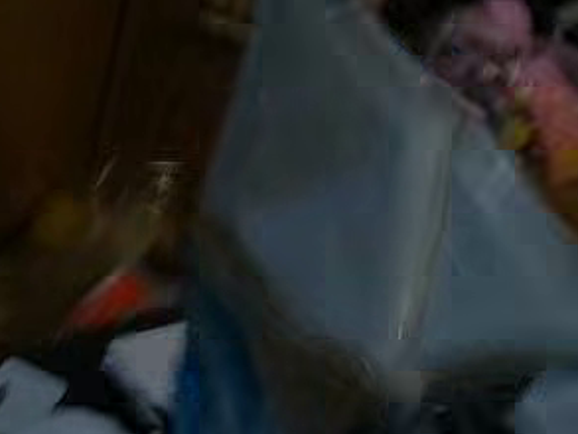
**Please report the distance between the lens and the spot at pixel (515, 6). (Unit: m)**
0.806 meters

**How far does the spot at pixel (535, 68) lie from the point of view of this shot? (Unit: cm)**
72.2 centimeters

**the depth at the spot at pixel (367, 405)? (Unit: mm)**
106 millimeters

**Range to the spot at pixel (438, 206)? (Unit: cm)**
12.5 centimeters

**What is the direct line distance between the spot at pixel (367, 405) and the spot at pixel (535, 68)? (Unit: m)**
0.669 meters

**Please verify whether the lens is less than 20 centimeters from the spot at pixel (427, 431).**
yes

